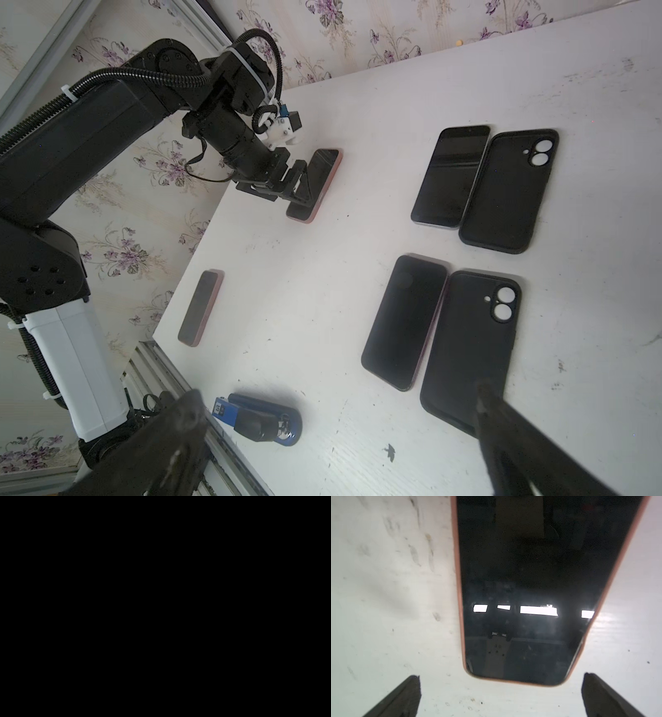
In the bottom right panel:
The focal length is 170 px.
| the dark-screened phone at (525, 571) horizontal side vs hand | right |
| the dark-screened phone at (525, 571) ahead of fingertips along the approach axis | 1.7 cm |
